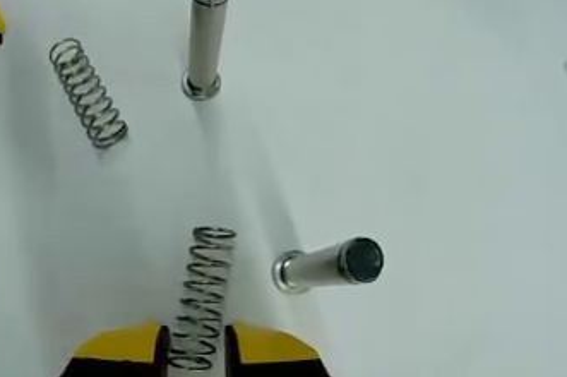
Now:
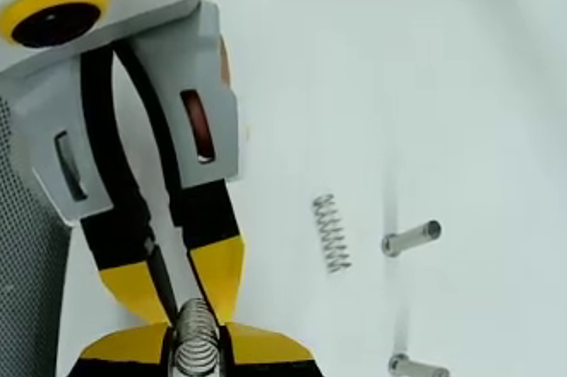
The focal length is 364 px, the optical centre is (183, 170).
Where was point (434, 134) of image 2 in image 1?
out of view
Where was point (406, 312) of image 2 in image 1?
[264, 172]
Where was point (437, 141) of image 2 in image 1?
out of view
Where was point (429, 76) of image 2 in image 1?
out of view
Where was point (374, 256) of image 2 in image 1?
[169, 102]
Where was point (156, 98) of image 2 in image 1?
moved
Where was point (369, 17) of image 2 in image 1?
out of view
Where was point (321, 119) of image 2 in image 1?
out of view
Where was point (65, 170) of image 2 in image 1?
moved
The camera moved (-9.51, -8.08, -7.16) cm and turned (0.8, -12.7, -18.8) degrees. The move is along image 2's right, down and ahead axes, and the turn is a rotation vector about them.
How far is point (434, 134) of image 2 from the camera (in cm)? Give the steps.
In image 1: out of view, so can't triangulate
Depth ≈ 24.8 cm
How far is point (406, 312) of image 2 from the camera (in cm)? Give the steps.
In image 1: (264, 172)
Lens distortion: too large to triangulate
Depth ≈ 20.4 cm
